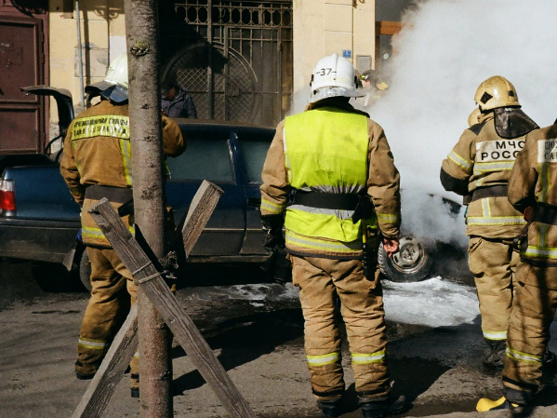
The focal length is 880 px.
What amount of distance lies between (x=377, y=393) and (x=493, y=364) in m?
1.23

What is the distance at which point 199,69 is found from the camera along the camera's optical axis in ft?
46.8

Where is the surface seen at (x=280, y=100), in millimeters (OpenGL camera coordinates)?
(34, 1799, -14672)

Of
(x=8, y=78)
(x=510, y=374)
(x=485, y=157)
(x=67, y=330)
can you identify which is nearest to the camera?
(x=510, y=374)

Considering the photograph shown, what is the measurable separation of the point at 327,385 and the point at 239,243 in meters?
2.89

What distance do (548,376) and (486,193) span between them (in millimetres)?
1140

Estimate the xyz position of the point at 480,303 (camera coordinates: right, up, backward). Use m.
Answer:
(1.20, -0.56, -5.19)

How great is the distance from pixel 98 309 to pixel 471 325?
109 inches

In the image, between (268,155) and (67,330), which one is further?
(67,330)

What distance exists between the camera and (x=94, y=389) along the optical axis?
329 cm

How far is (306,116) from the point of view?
4417mm

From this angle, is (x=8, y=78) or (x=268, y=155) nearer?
(x=268, y=155)

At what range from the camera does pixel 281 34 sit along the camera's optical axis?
14.5 m

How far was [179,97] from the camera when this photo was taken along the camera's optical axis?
33.9 ft

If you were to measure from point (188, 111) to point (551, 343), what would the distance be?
5782 mm

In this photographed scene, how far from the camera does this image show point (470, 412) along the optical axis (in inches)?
154

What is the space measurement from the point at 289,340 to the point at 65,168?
187 cm

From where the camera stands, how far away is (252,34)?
14371 millimetres

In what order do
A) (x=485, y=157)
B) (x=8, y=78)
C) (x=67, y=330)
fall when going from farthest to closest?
(x=8, y=78), (x=67, y=330), (x=485, y=157)

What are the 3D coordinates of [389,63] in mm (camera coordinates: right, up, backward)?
(1512, 1986, -12026)

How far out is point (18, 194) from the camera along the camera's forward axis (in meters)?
7.08

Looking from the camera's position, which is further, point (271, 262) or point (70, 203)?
point (70, 203)

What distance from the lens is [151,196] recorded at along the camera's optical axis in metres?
3.03
